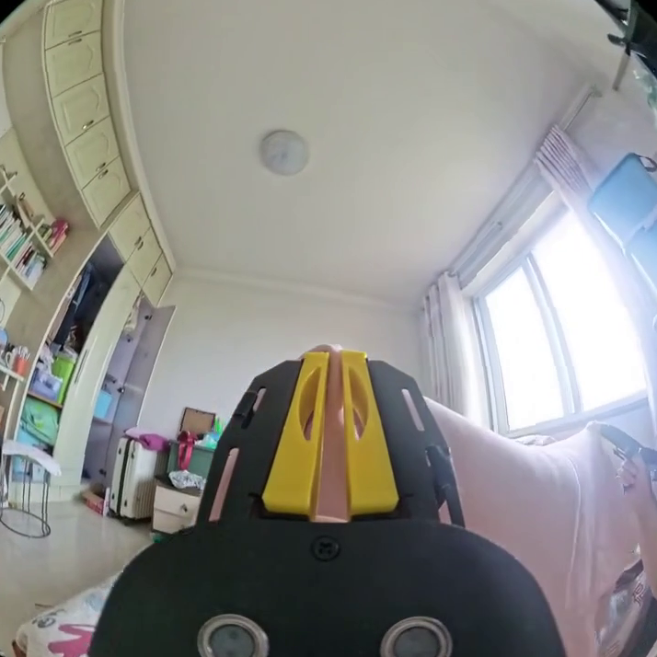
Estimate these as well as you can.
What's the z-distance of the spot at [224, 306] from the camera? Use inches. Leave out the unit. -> 128.1
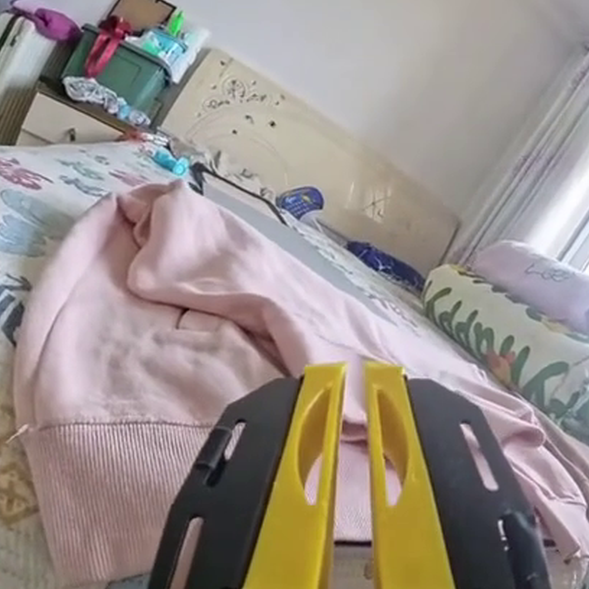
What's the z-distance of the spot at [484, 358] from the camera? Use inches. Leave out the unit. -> 56.8
